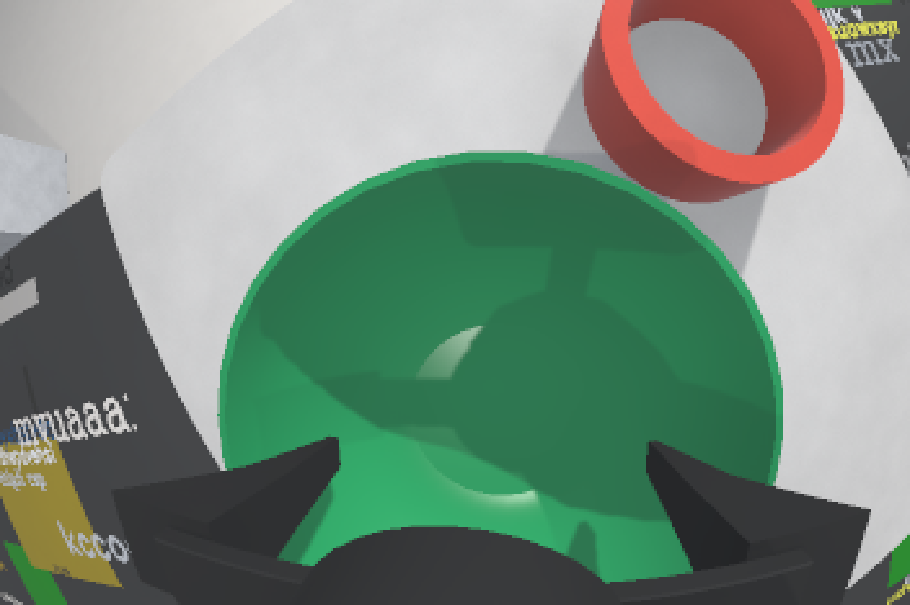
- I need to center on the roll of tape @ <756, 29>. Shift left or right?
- Pretty sure it's right.
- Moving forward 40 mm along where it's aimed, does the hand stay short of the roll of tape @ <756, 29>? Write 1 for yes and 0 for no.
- 0
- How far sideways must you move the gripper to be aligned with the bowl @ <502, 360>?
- Around 3 mm right.
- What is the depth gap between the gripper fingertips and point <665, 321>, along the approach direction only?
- 12 mm forward.
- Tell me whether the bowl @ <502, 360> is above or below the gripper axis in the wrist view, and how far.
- 28 mm up.
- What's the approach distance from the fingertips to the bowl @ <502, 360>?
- The bowl @ <502, 360>: 32 mm.
